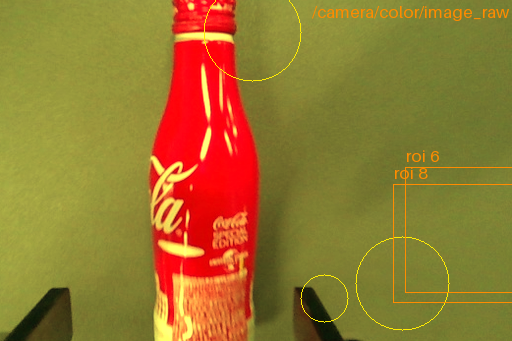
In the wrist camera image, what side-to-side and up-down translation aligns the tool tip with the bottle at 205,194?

Shift it 11 mm right and 44 mm up.

